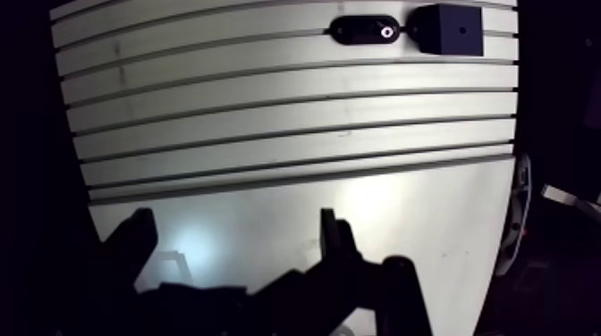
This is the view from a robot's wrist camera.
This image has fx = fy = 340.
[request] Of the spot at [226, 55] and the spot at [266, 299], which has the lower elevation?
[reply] the spot at [226, 55]
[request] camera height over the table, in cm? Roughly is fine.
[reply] 51 cm
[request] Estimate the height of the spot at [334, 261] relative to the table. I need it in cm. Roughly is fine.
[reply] 41 cm
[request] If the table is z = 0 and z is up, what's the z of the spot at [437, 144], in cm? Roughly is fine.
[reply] 0 cm
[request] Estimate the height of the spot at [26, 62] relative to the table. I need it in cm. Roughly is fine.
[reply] 2 cm
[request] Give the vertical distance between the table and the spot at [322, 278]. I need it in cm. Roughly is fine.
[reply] 42 cm
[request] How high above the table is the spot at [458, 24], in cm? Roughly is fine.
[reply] 7 cm
